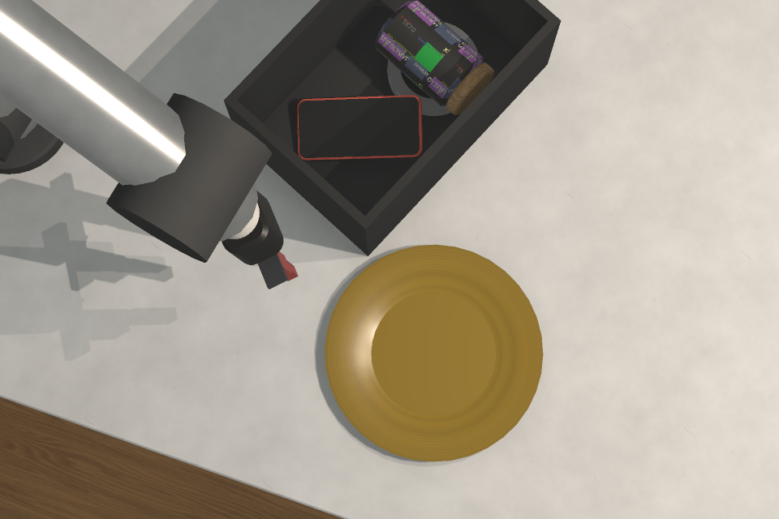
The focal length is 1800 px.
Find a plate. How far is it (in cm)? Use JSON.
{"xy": [433, 353], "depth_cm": 198.9}
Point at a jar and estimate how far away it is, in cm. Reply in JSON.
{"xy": [433, 57], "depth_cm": 194.6}
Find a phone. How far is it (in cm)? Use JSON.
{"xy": [359, 127], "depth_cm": 200.3}
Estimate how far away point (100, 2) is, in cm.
206.0
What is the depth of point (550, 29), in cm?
187.7
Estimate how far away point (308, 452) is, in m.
1.976
